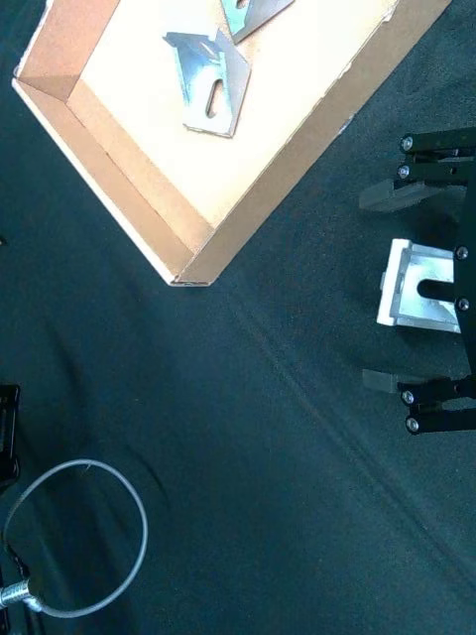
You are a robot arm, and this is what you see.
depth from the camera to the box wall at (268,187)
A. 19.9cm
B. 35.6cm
A.
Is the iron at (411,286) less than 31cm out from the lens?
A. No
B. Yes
B.
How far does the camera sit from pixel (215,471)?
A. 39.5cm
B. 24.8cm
B.
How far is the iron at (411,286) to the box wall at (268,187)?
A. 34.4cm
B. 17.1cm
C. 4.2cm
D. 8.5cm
D.
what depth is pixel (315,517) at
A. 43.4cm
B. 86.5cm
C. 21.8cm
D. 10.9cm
C.
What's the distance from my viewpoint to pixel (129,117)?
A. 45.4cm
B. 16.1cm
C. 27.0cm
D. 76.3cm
C.
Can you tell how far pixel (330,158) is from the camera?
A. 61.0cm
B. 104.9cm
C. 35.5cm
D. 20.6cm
D.
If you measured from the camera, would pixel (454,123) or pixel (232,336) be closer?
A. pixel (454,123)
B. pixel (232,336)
A.
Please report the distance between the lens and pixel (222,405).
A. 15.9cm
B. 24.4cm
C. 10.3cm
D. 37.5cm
B.
